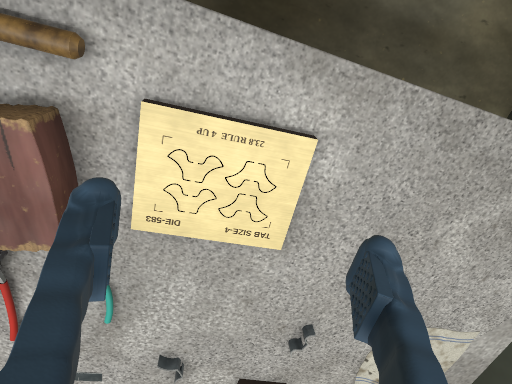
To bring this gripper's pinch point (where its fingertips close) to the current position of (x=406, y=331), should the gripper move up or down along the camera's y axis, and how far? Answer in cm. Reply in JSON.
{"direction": "down", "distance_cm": 2.3}

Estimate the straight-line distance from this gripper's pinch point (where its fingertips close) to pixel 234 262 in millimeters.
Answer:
354

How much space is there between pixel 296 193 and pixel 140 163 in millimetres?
200

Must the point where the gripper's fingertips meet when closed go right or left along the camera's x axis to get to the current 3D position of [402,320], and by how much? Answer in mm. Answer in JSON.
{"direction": "right", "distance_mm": 51}

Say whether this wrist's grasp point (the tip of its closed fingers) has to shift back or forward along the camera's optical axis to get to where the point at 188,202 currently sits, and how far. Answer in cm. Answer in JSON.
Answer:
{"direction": "forward", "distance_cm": 26.7}

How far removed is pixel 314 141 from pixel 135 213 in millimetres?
247

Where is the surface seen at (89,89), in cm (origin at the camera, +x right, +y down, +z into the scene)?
(-18.7, -11.5, 34.6)

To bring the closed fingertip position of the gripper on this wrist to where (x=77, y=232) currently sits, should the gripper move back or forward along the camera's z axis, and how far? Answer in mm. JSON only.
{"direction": "back", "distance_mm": 41}

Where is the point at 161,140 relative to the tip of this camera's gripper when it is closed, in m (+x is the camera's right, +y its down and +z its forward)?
(-0.105, -0.079, 0.227)

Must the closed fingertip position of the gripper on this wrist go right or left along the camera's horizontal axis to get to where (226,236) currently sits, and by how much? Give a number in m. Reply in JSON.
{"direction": "left", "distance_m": 0.036}

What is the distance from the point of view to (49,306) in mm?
68

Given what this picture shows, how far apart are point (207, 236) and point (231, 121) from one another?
0.538 ft

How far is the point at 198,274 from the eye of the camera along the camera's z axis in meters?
0.479

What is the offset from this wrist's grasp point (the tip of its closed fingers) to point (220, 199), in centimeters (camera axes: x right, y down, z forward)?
(-4.1, -0.9, 27.0)

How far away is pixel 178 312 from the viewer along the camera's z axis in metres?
0.511

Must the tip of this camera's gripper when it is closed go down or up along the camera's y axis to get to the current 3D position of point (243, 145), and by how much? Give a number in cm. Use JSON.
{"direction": "up", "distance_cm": 7.5}

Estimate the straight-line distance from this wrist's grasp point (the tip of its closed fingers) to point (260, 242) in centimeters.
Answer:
31.2

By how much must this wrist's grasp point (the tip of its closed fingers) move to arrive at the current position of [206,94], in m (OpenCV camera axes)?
(-0.052, -0.133, 0.226)

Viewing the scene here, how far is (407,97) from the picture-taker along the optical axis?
1.265 feet

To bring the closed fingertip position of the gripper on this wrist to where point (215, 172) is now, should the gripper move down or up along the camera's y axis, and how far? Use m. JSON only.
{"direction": "up", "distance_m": 0.043}
